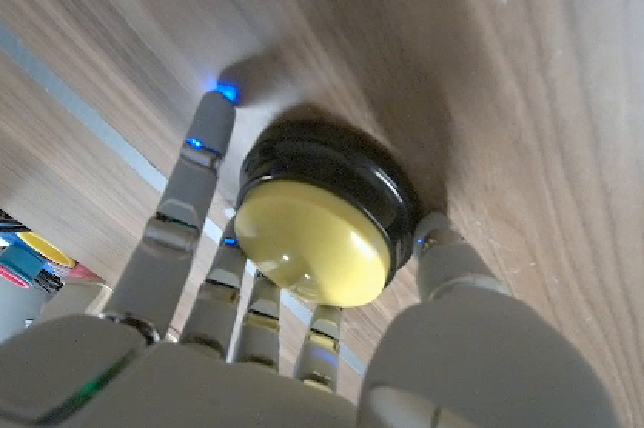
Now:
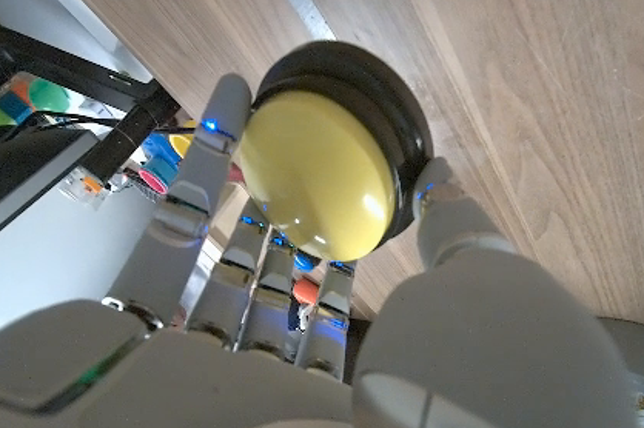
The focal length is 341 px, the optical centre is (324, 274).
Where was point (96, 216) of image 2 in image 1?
out of view
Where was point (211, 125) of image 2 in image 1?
moved
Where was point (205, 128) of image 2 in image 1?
moved
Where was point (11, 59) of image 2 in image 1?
out of view
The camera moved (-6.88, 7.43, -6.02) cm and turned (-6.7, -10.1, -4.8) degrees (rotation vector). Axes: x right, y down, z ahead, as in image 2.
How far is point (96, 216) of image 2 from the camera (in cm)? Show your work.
Match in image 1: out of view, so can't triangulate
Depth by eye ~ 191.6 cm
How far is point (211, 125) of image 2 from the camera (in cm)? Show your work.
Match in image 1: it moved, so can't triangulate
Depth by eye ~ 11.5 cm
